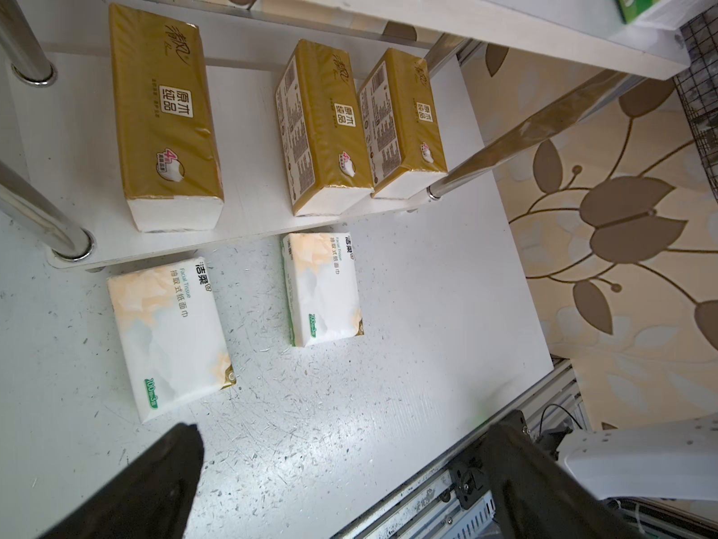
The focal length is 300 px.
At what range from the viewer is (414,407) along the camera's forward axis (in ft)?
1.568

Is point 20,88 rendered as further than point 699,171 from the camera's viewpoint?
No

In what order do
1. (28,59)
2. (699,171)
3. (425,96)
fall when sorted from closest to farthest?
(28,59), (425,96), (699,171)

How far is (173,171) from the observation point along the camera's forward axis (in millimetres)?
230

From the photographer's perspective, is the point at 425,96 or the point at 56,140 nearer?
the point at 56,140

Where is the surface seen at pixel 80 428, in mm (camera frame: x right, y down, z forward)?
(-276, 147, 282)

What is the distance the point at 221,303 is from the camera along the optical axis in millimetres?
366

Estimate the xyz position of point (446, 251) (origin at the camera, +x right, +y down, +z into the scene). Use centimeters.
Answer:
(16.2, -3.2, 57.4)

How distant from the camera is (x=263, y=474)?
35.6 centimetres

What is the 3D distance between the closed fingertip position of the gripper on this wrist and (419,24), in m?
0.146

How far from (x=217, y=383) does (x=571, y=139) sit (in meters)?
0.741

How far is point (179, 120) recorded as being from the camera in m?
0.239

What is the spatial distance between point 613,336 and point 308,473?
63.8 centimetres

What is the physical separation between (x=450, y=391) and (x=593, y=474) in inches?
7.76

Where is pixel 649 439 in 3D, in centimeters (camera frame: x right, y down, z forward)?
(29.2, 16.0, 32.0)

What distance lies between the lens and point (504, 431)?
0.090 metres

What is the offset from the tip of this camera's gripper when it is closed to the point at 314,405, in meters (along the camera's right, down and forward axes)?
(-0.056, 0.120, 0.305)

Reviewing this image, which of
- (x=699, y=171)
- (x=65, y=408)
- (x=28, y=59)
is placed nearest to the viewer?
(x=28, y=59)

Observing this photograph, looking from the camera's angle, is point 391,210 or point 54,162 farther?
point 391,210

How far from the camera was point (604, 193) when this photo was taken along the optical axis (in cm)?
59.8

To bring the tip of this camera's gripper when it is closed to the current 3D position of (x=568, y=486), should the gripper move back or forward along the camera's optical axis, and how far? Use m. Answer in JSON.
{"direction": "back", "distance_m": 0.025}

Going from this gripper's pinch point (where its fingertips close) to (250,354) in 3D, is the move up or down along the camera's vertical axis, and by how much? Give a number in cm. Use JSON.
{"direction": "down", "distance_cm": 5.0}

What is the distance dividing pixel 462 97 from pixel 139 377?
754 millimetres

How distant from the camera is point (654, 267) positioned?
1.842 feet

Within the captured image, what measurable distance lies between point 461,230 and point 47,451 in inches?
25.24

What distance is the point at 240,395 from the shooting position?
1.178 feet

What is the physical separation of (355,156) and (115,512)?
0.311 metres
